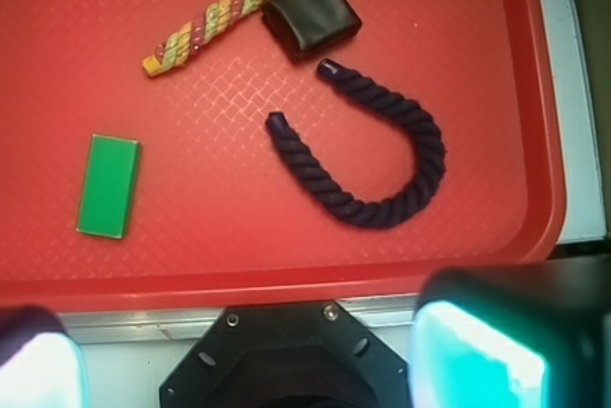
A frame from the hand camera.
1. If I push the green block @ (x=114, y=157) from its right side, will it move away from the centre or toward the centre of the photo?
away from the centre
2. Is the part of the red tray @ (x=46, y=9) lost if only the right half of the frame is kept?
yes
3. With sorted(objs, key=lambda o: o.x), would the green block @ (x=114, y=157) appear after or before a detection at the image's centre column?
before
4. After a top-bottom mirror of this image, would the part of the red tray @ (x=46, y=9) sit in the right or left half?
left
